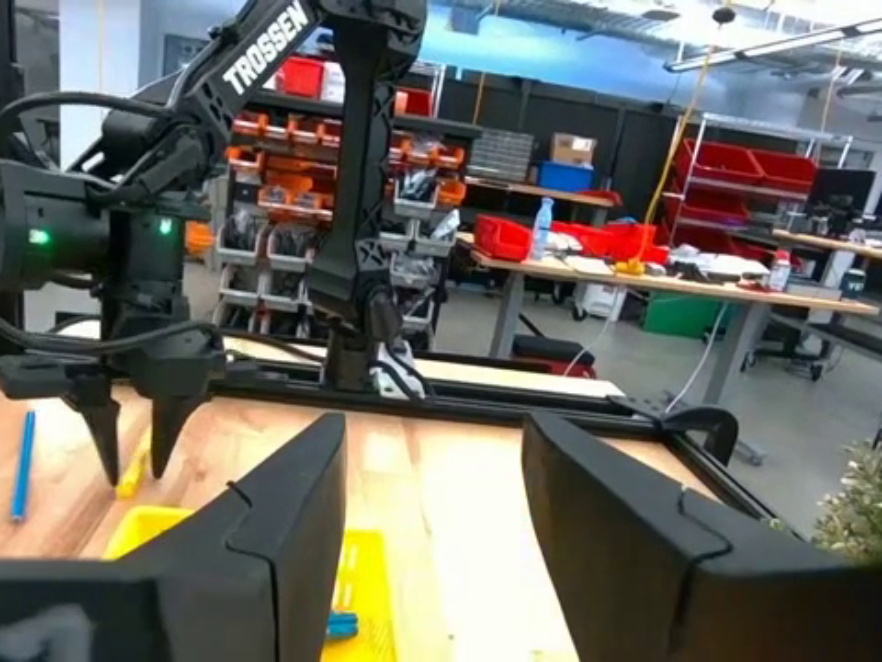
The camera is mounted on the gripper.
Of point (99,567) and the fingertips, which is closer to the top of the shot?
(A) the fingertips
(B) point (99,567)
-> A
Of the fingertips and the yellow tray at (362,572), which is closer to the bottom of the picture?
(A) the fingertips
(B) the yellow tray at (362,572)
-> B
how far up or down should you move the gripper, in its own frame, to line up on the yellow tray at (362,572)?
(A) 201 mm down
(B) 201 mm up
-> A
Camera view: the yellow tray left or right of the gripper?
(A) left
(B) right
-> A
